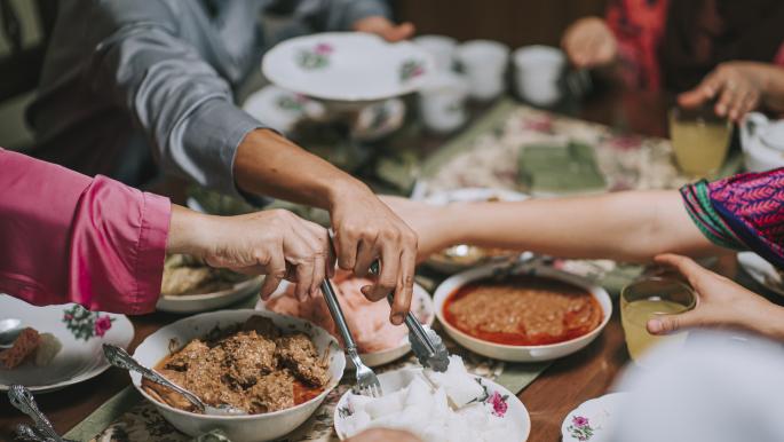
- Euclidean the bowl of meat dish at column 521, row 313–the floral pattern plate at column 346, row 66: 1.9 feet
- the floral pattern plate at column 346, row 66 depth estimate: 6.2 feet
- far object the point at column 610, row 208 vs the serving spoon at column 157, row 378: the point at column 610, row 208
